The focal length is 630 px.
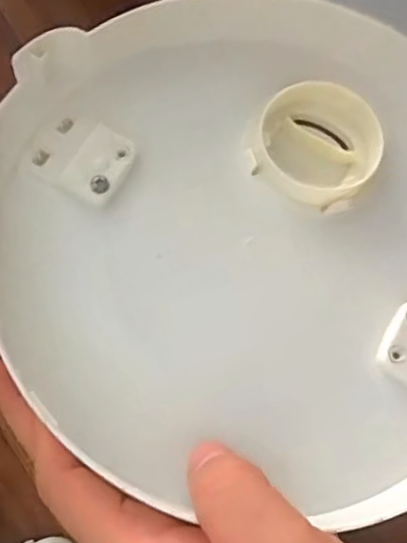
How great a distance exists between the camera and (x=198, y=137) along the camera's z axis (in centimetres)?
27.3

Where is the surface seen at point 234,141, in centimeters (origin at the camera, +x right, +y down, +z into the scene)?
(1.1, -5.4, 27.7)

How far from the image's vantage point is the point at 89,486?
0.668ft

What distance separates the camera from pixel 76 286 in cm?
23.4

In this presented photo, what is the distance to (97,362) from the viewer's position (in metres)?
0.227

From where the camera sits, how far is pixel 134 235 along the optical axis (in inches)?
9.79

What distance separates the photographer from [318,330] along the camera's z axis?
25.2 cm

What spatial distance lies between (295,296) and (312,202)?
0.041 metres

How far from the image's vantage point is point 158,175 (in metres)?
0.261

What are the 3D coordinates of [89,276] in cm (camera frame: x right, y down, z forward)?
(-4.3, 0.2, 23.7)

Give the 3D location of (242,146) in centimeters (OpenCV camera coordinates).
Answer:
(1.5, -5.1, 27.6)

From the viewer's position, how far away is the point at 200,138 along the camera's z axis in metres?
0.273

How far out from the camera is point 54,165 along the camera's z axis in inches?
9.92

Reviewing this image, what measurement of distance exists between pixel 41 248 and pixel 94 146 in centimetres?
5.0
